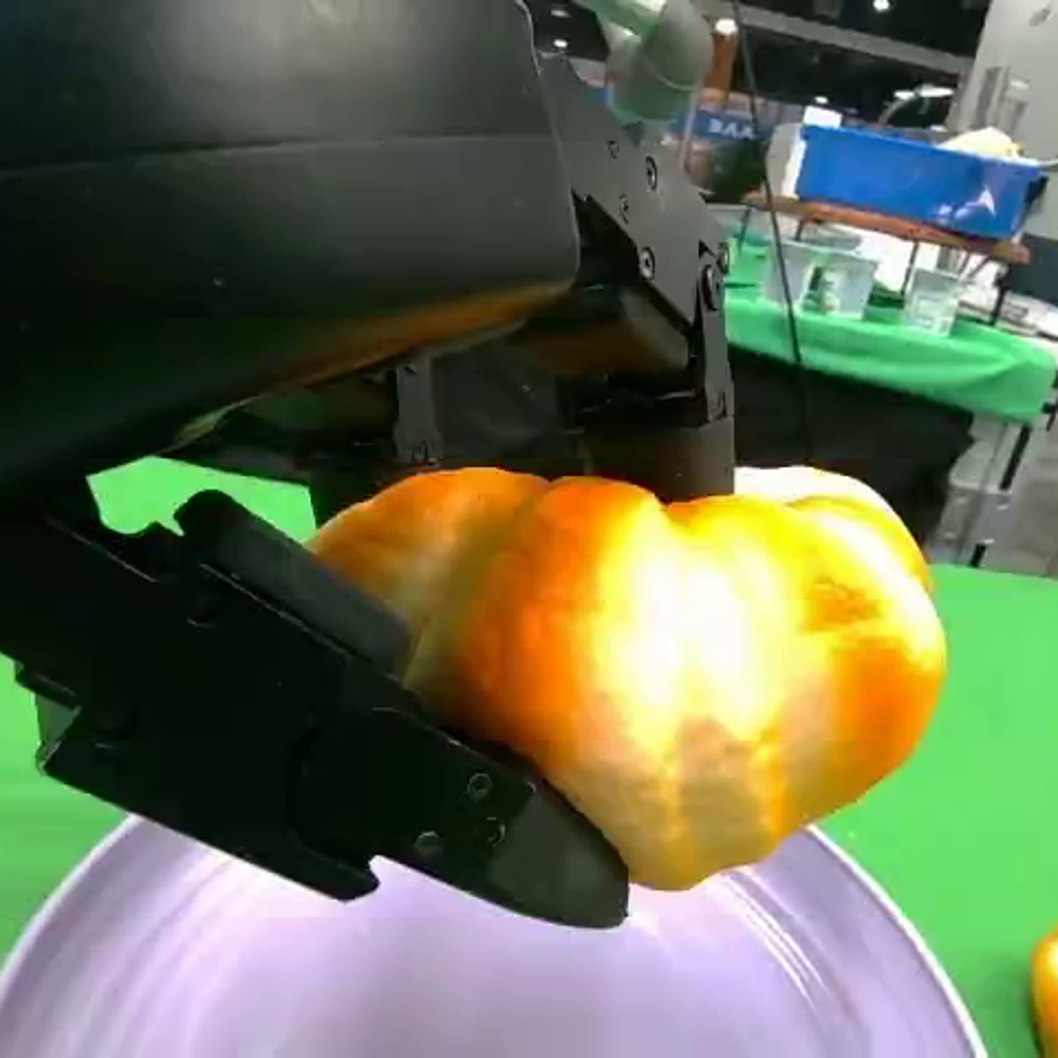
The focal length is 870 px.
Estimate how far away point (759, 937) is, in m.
0.218
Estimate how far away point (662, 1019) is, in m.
0.196
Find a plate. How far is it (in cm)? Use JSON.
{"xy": [208, 979], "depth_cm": 18.5}
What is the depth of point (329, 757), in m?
0.087
